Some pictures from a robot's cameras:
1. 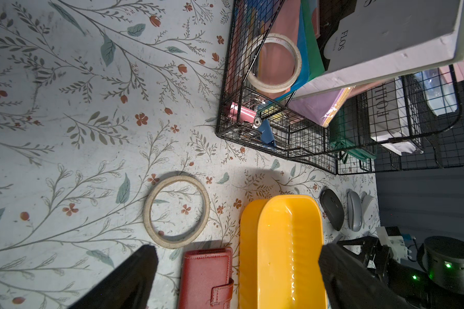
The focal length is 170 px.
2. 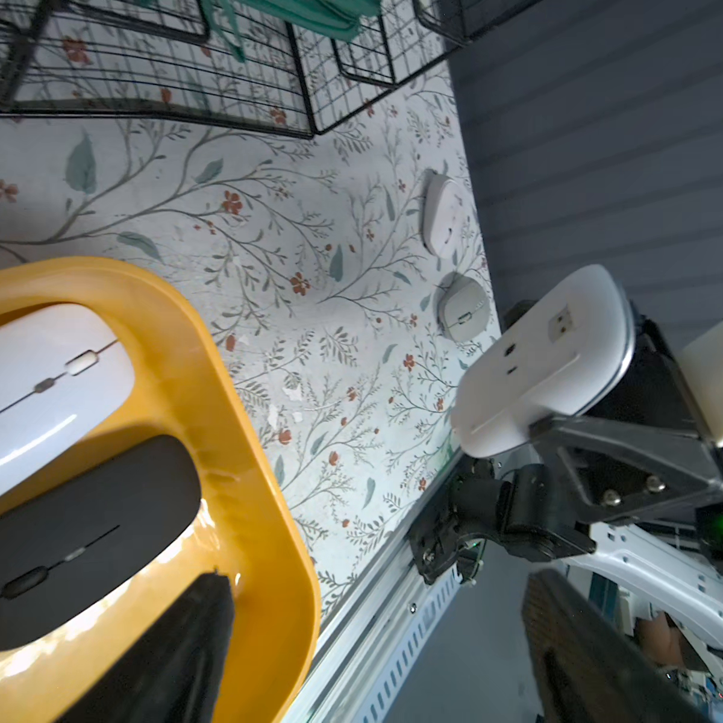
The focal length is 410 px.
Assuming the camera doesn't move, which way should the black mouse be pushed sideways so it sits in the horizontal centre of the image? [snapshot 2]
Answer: Right.
